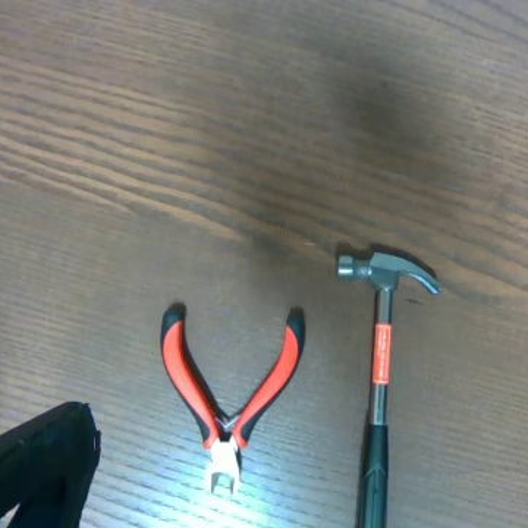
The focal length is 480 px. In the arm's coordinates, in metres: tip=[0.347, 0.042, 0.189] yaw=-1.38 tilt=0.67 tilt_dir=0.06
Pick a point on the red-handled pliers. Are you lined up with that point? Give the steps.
Red-handled pliers: at (225, 430)
Where the gripper would land if lowered straight down: (294, 388)
Gap right in the image ≈ -0.040 m
Gap up in the image ≈ -0.024 m
Image right, in the arm's axes = (cos(yaw), sin(yaw)) = (cos(-1.38), sin(-1.38)) = (0.190, -0.982)
Image up, in the arm's axes = (-sin(yaw), cos(yaw)) = (0.982, 0.190)
Move = gap right × image right + gap up × image up = -0.040 × (0.190, -0.982) + (-0.024) × (0.982, 0.190) = (-0.031, 0.035) m
Goal = tip + move = (0.347, 0.042) + (-0.031, 0.035) = (0.316, 0.077) m
Distance to move = √((-0.031)² + 0.035²) = 0.047 m
Lined up (within 0.02 m)? 0.047 ≥ 0.02, so no
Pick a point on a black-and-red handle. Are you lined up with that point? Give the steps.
Black-and-red handle: at (286, 365)
Where the gripper would land if lowered straight down: (294, 388)
Gap right in the image ≈ -0.006 m
Gap up in the image ≈ 0.013 m
Image right, in the arm's axes = (cos(yaw), sin(yaw)) = (cos(-1.38), sin(-1.38)) = (0.190, -0.982)
Image up, in the arm's axes = (-sin(yaw), cos(yaw)) = (0.982, 0.190)
Move = gap right × image right + gap up × image up = -0.006 × (0.190, -0.982) + 0.013 × (0.982, 0.190) = (0.012, 0.008) m
Goal = tip + move = (0.347, 0.042) + (0.012, 0.008) = (0.359, 0.050) m
Distance to move = √(0.012² + 0.008²) = 0.014 m
Lined up (within 0.02 m)? 0.014 < 0.02, so yes
